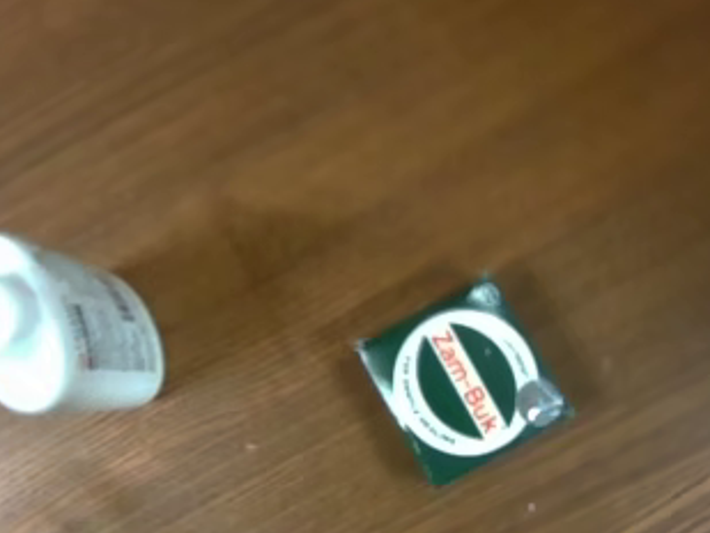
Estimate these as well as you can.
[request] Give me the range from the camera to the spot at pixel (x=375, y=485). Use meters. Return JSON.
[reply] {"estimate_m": 0.307}
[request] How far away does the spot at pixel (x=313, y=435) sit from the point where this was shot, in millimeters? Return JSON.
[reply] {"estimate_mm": 313}
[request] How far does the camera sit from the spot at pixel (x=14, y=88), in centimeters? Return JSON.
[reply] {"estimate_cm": 35.5}
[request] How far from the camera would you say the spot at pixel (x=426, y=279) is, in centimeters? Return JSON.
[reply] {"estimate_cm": 32.0}
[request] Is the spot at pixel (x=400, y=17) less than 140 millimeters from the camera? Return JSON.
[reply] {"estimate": false}
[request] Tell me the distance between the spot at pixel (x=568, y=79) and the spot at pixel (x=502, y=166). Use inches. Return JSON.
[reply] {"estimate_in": 1.9}
